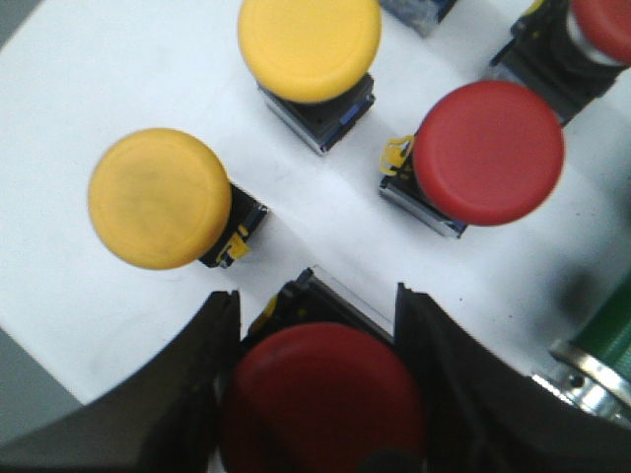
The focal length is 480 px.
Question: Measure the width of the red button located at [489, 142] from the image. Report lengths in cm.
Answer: 3.8 cm

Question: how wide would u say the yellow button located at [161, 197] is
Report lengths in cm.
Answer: 3.8 cm

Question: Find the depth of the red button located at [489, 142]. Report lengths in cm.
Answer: 12.5 cm

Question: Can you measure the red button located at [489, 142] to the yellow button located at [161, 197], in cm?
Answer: 8.7 cm

